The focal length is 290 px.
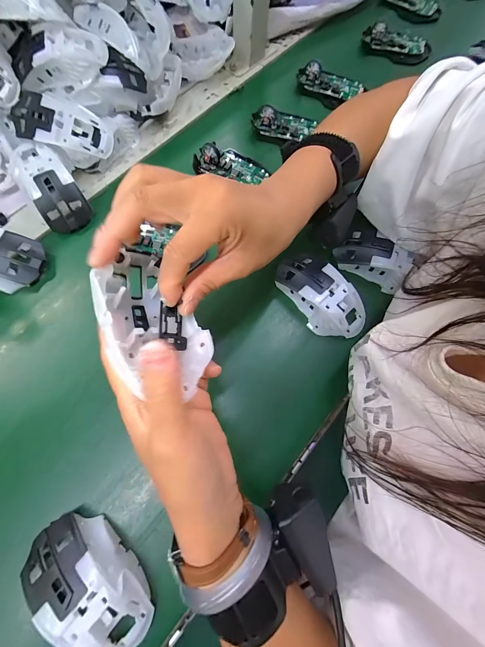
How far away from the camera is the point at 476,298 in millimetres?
188

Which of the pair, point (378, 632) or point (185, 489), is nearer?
point (185, 489)

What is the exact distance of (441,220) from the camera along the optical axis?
26.9cm

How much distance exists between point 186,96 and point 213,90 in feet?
0.145

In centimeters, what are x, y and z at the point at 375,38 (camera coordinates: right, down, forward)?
(23.0, -49.4, 50.3)

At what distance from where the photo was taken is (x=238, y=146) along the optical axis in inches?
16.67

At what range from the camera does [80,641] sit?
0.697ft

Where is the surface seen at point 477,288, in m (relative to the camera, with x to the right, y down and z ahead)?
(0.152, -0.023, 0.189)

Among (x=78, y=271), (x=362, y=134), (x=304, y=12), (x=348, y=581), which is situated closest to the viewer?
(x=348, y=581)

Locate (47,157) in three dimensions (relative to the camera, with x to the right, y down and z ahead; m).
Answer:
(-0.228, -0.193, 0.339)

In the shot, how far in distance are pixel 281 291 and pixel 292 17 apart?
1.647 ft

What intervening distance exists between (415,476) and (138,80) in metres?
0.528

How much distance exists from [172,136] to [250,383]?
0.366 meters

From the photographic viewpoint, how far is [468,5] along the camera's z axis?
0.577m

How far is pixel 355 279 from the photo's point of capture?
1.179 ft

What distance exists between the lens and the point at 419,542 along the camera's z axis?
6.87 inches

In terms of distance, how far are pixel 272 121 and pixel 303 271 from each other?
0.254m

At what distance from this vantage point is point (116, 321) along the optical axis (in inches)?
8.01

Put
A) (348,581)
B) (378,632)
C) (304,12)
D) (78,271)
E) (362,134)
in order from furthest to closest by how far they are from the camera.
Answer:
(304,12) > (78,271) > (362,134) > (348,581) > (378,632)

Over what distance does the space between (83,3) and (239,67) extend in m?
0.221

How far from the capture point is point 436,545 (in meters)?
0.166

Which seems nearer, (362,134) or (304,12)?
(362,134)
